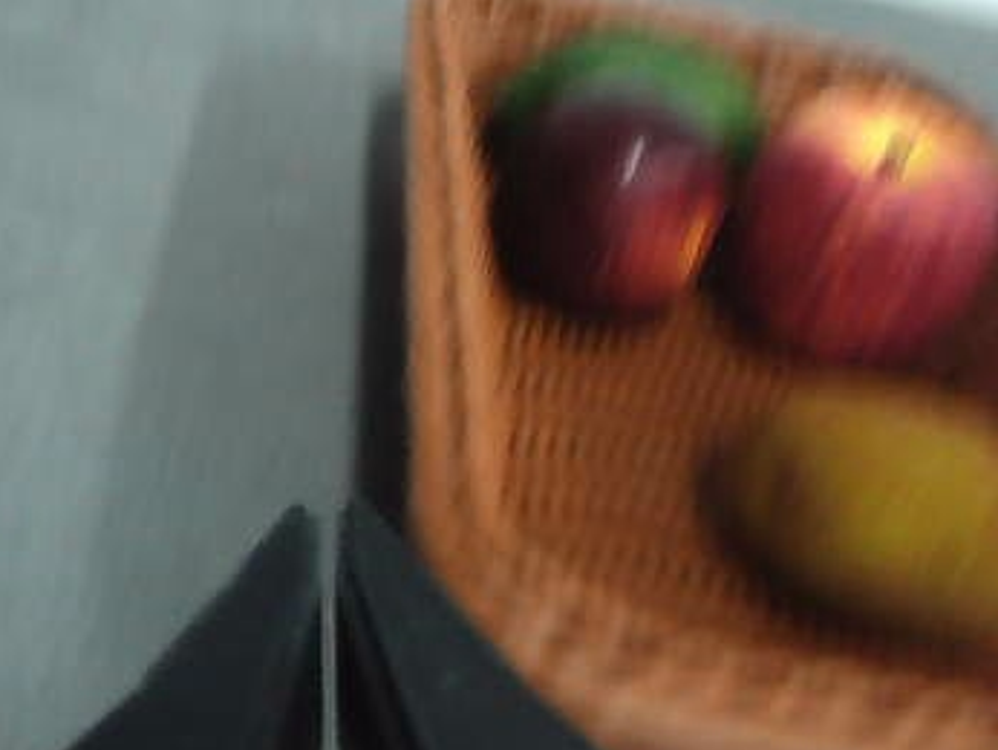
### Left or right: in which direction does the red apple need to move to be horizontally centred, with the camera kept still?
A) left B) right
A

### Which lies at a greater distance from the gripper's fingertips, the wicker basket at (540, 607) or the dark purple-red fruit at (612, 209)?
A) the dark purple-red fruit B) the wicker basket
A

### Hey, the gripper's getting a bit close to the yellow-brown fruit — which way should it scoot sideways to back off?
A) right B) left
B

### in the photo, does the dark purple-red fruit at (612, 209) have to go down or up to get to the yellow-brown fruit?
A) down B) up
A

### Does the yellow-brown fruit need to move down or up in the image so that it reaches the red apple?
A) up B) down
A

